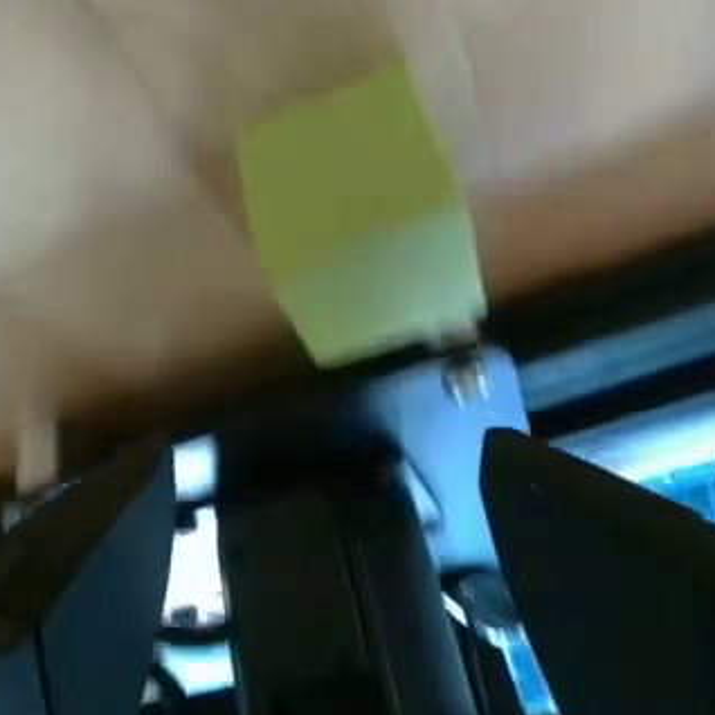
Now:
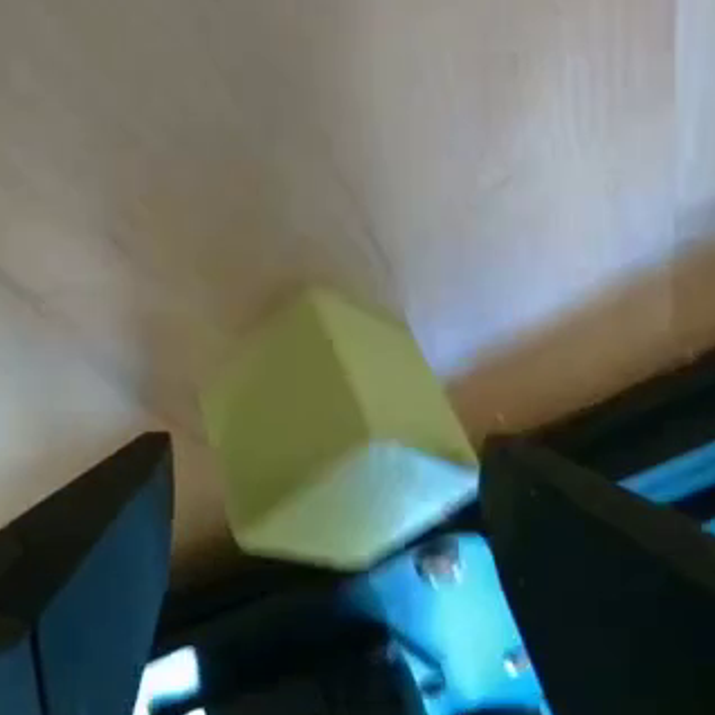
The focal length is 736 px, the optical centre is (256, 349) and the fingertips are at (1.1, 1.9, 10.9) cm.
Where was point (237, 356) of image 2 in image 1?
[284, 112]
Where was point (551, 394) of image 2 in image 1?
[600, 234]
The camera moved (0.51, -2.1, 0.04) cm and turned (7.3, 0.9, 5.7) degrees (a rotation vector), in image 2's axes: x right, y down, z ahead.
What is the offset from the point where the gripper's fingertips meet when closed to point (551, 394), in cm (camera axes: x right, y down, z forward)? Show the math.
Same point in image 1: (600, 234)
Lens distortion: small
Without the rotation = (600, 234) rotated by (-7.3, -0.9, -5.7) degrees = (573, 297)
Shift in y = 297 - 394 = -97 px
Pixels from centre = 297 - 349 = -52 px
Depth = (focal length × move down - pixels from centre × move ahead) / shift = (736 × (-2.1) - (-52) × 0.04) / (-97) = (-1545.6 - (-2.08)) / (-97) = -1543.52 / (-97) = 15.9 cm
Right of the camera = (x - centre x) × depth / focal length = (551 - 256) × 15.9 / 736 = 6.4 cm
Down from the camera = (y - centre y) × depth / focal length = (394 - 349) × 15.9 / 736 = 1.0 cm
Offset = (right, down, depth) - fingertips = (6.4, 1.0, 15.9) - (1.1, 1.9, 10.9) = (5.3, -0.9, 5.0) cm
Between the fingers? no
